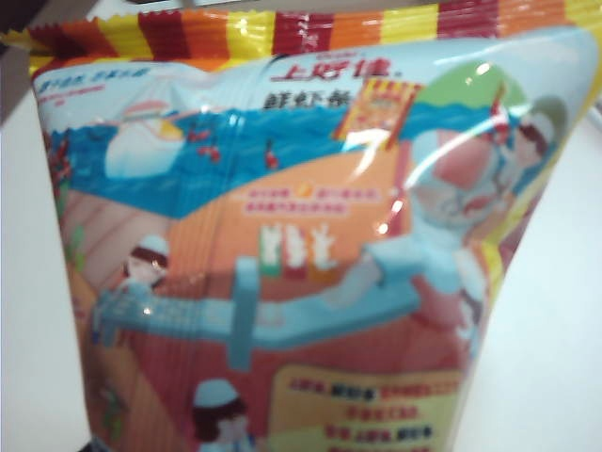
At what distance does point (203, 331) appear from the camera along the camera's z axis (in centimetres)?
6.2

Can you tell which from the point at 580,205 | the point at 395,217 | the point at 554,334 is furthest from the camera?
the point at 580,205

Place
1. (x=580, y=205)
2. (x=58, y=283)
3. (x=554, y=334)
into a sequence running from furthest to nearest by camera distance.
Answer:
(x=58, y=283), (x=580, y=205), (x=554, y=334)

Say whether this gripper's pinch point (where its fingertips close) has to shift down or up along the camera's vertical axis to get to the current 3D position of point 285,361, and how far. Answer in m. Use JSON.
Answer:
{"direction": "up", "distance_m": 0.018}

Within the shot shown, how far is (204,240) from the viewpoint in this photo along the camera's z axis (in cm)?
6.5

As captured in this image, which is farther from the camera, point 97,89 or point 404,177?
point 97,89

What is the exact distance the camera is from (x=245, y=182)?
0.065m

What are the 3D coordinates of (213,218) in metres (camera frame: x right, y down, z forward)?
(-0.014, -0.001, 0.065)

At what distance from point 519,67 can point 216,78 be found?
0.053m

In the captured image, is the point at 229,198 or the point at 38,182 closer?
the point at 229,198

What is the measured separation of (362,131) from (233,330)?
1.38 inches

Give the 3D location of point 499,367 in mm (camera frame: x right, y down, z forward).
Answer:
(113, 84, 252)

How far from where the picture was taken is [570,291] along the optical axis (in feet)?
0.864

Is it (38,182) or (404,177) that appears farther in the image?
(38,182)

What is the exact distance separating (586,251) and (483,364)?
3.93 inches

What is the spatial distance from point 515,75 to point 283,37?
4.8cm

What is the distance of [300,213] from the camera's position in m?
0.062

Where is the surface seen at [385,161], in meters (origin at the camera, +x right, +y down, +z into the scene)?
(0.011, -0.009, 0.062)

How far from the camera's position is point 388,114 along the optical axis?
6.6cm

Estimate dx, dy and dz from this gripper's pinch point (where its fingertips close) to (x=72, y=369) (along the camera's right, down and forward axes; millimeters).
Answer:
(-174, 77, 242)

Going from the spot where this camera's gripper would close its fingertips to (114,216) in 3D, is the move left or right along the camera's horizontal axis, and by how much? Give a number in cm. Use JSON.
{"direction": "left", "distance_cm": 2.3}

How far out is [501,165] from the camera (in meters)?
0.066

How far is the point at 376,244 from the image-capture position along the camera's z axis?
0.060 m

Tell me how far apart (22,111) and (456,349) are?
27.44 inches

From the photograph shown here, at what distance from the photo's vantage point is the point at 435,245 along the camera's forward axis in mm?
62

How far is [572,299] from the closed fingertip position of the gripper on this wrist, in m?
0.237
